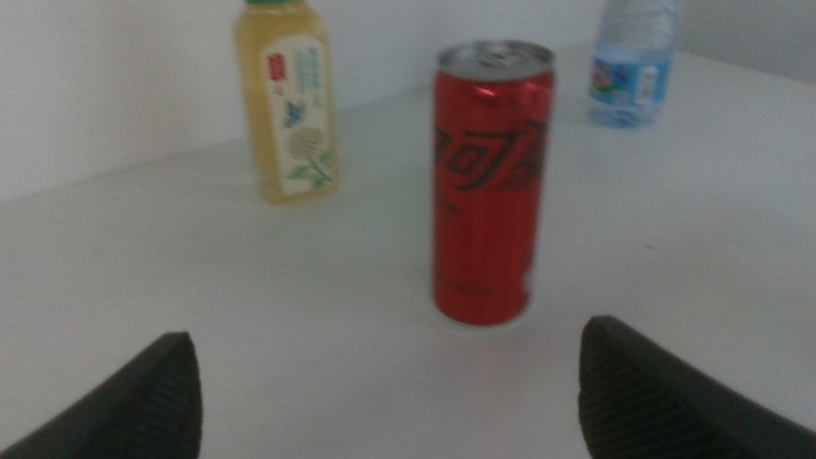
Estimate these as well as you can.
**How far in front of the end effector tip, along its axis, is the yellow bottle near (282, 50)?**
The yellow bottle near (282, 50): 34.1 centimetres.

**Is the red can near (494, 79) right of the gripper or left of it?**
Right for the red can near (494, 79).

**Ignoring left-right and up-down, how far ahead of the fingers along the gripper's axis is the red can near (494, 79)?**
Around 17.3 centimetres to go.

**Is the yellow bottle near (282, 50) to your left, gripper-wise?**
Yes

